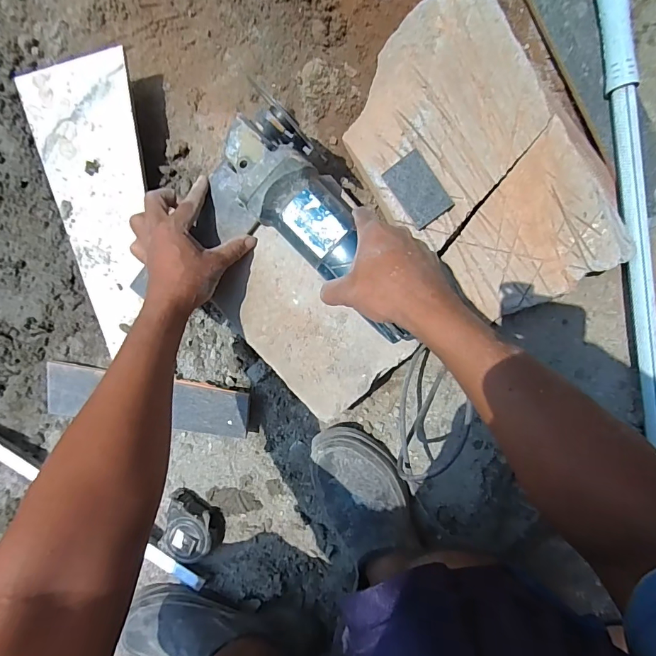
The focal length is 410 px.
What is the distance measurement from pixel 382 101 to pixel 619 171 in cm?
27.7

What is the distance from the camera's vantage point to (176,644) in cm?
54.9

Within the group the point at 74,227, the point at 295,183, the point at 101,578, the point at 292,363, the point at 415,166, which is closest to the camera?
the point at 101,578

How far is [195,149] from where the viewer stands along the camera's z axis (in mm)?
544

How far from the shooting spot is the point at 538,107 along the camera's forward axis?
16.40 inches

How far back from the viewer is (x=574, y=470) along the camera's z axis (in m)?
0.26

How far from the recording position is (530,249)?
1.435ft

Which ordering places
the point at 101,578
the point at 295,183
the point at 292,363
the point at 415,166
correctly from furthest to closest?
the point at 292,363
the point at 415,166
the point at 295,183
the point at 101,578

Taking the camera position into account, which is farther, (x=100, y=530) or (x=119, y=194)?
(x=119, y=194)

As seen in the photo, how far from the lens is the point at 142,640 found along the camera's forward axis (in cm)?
55.5

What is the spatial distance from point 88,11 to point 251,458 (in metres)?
0.62

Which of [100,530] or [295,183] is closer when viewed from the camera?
[100,530]

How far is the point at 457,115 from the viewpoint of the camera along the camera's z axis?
0.42 metres

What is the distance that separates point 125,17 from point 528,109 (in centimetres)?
51.2

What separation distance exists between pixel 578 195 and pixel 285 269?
0.32 metres

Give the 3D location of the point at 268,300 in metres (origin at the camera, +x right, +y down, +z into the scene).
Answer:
(-0.066, -0.031, 0.470)

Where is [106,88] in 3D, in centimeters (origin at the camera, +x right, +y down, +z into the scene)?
(-26.1, -28.4, 49.6)

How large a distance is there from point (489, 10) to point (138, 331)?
46.7 centimetres

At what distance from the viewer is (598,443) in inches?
10.16

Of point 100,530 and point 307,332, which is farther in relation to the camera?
point 307,332

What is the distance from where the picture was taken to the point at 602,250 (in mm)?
426

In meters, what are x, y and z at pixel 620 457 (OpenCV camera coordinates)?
(0.184, 0.081, 0.251)

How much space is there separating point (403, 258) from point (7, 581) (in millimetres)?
329
